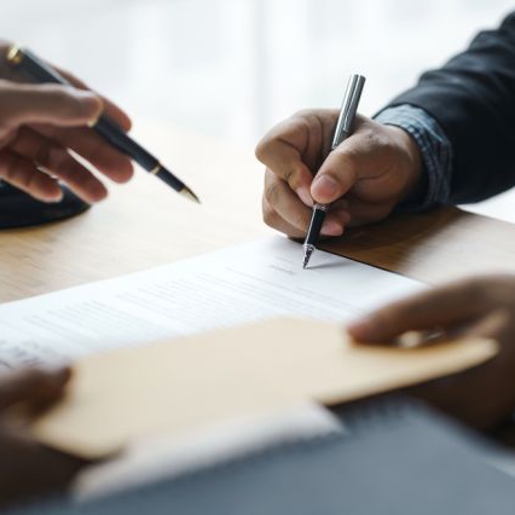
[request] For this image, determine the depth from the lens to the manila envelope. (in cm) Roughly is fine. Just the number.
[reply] 67
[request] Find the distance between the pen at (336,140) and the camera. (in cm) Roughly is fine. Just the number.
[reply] 94
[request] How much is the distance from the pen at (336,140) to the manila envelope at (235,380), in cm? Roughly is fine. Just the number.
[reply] 30
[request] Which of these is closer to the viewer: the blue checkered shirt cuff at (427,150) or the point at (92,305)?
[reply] point at (92,305)
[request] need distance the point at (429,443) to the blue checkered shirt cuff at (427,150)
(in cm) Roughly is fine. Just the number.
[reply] 40
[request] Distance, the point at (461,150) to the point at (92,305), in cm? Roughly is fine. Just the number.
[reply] 31
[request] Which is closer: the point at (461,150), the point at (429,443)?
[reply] point at (429,443)
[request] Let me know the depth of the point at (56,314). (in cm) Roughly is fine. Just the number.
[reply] 81
